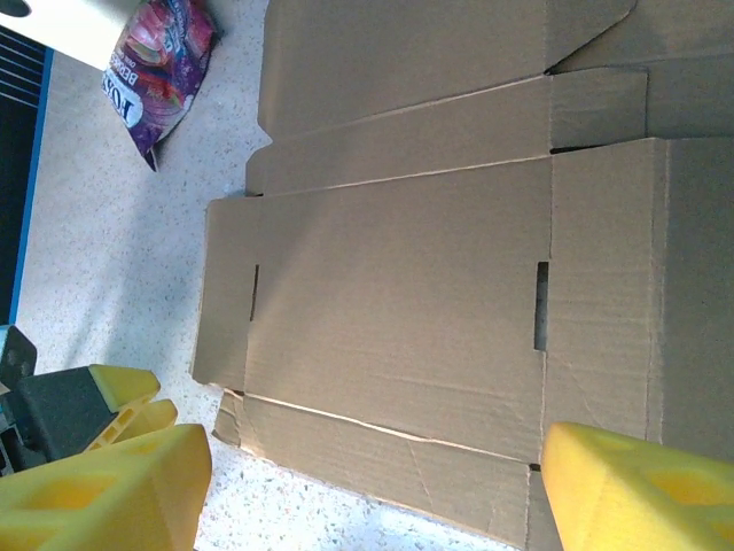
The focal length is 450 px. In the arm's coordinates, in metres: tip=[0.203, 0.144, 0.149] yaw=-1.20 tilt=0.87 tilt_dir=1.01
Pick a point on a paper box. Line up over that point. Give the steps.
Paper box: pixel (390, 310)
Spot straight below the gripper: (545, 406)
Gap right in the picture ≈ -0.081 m
Gap up in the picture ≈ 0.050 m
Picture right, in the arm's axes = (cos(yaw), sin(yaw)) = (cos(-1.20), sin(-1.20)) = (0.362, -0.932)
Picture up, in the arm's axes = (-sin(yaw), cos(yaw)) = (0.932, 0.362)
Move = gap right * picture right + gap up * picture up = -0.081 * (0.362, -0.932) + 0.050 * (0.932, 0.362) = (0.017, 0.094) m
Target = tip + move = (0.203, 0.144) + (0.017, 0.094) = (0.220, 0.238) m
Distance to move = sqrt(0.017^2 + 0.094^2) = 0.096 m
Already lined up (within 0.02 m)? 0.096 >= 0.02, so no
